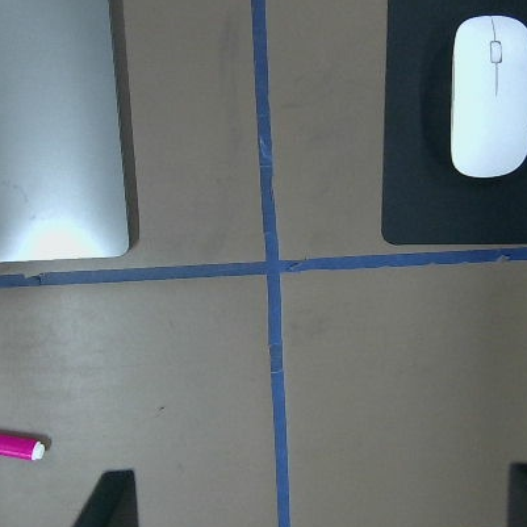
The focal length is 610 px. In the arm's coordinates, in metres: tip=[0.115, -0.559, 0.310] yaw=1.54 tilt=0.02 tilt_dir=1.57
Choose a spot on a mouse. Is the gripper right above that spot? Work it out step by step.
Mouse: pixel (494, 96)
Going straight down, the gripper lands at: (286, 295)
Gap right in the image ≈ 0.148 m
Gap up in the image ≈ 0.142 m
Image right, in the arm's axes = (cos(yaw), sin(yaw)) = (cos(1.54), sin(1.54)) = (0.031, 1.000)
Image up, in the arm's axes = (-sin(yaw), cos(yaw)) = (-1.000, 0.031)
Move = gap right × image right + gap up × image up = 0.148 × (0.031, 1.000) + 0.142 × (-1.000, 0.031) = (-0.137, 0.152) m
Goal = tip + move = (0.115, -0.559) + (-0.137, 0.152) = (-0.022, -0.407) m
Distance to move = √((-0.137)² + 0.152²) = 0.205 m
Lined up (within 0.02 m)? 0.205 ≥ 0.02, so no
